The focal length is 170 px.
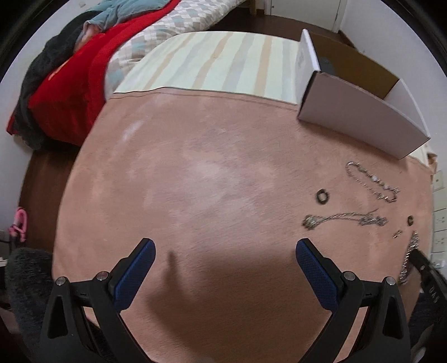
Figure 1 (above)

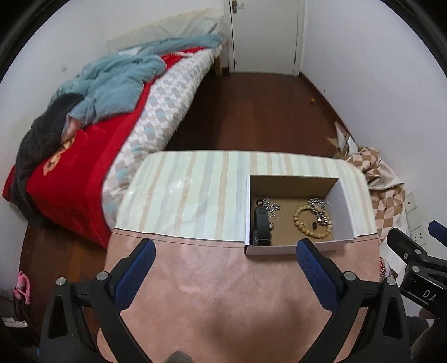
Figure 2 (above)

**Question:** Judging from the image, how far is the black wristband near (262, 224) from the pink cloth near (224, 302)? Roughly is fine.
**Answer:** 15 cm

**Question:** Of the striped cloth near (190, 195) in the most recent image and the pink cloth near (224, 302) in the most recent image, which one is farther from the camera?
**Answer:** The more distant is the striped cloth.

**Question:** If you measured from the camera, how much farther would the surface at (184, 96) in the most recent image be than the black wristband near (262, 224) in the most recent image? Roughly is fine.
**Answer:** Roughly 38 cm.

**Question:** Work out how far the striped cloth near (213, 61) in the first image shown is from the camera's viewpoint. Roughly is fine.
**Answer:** It's 21 cm away.

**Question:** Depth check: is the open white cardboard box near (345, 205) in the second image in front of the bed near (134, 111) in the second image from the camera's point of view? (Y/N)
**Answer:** Y.

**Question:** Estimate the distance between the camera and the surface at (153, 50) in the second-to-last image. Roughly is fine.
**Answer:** It's about 24 cm away.

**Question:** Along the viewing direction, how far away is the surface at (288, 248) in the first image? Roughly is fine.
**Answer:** 13 cm, roughly.

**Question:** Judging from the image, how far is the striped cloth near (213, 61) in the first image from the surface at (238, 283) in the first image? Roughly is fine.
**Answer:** Somewhere around 29 cm.

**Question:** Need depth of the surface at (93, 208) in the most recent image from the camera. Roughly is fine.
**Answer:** 33 cm or so.

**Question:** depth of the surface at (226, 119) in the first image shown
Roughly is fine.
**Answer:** About 17 cm from the camera.

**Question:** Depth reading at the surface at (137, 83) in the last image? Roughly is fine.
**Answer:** Somewhere near 54 cm.

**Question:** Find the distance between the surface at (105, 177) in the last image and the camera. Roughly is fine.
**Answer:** I'd estimate 35 cm.

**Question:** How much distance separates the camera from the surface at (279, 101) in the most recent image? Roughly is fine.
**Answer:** It's about 137 cm away.

